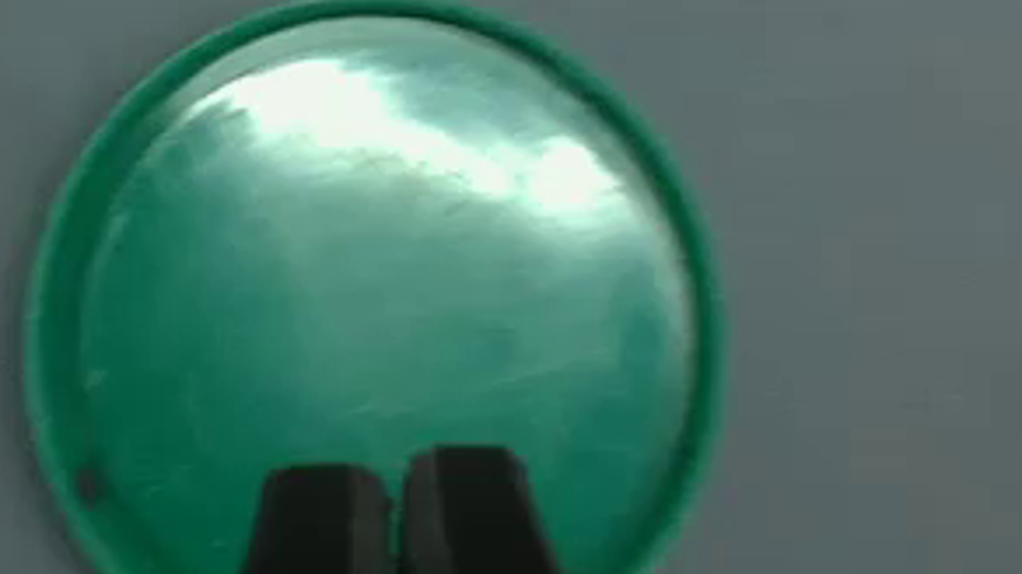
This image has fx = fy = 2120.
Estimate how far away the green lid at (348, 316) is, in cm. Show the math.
Actual size ≈ 8.8 cm
Endpoints: (25, 348), (711, 282)
Apparent size = √((711 - 25)² + (348 - 282)²) = 689 px
Depth = focal length · actual size / apparent size = 2120 · 8.8 / 689 = 27.1 cm
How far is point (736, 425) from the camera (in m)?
0.28
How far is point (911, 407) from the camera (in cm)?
27.8
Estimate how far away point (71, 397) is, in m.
0.27
